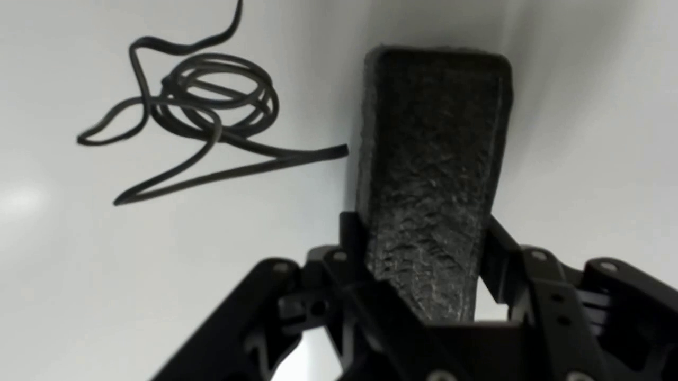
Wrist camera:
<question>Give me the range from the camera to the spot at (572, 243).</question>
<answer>About 19.6cm</answer>
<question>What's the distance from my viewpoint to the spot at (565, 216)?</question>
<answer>About 19.1cm</answer>
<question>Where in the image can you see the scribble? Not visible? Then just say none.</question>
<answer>(322, 154)</answer>
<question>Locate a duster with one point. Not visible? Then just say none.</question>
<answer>(439, 132)</answer>
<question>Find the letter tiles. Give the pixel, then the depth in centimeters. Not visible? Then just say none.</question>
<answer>none</answer>
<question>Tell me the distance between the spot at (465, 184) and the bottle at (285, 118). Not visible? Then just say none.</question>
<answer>none</answer>
